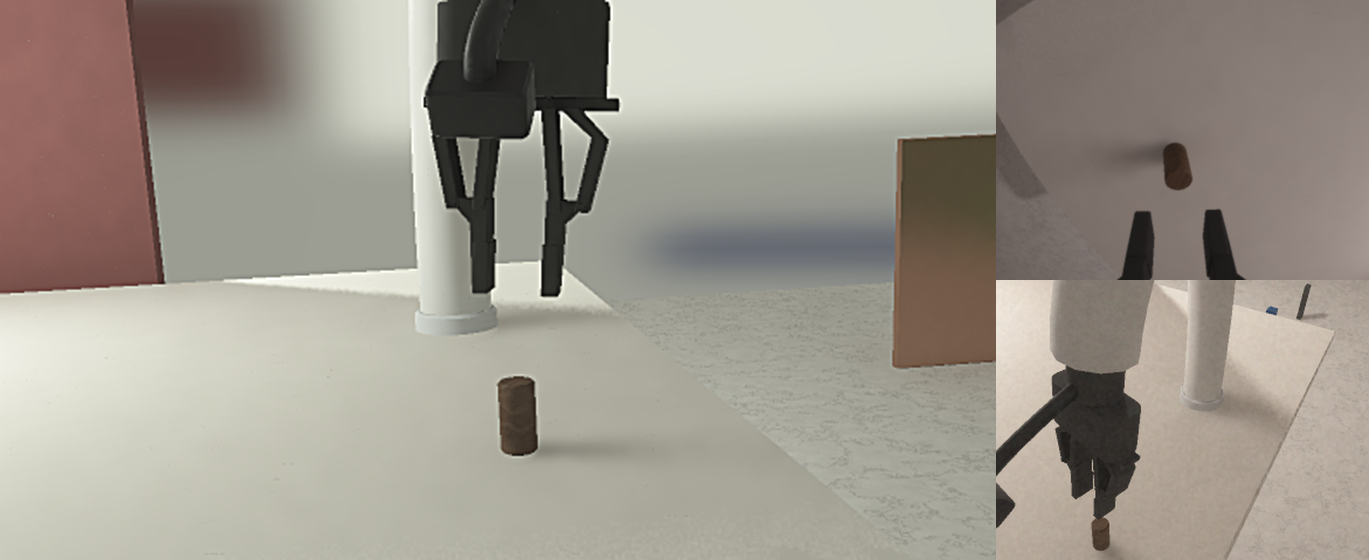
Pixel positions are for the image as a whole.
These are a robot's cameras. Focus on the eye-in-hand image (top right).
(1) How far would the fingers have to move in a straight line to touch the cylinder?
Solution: 0.059 m
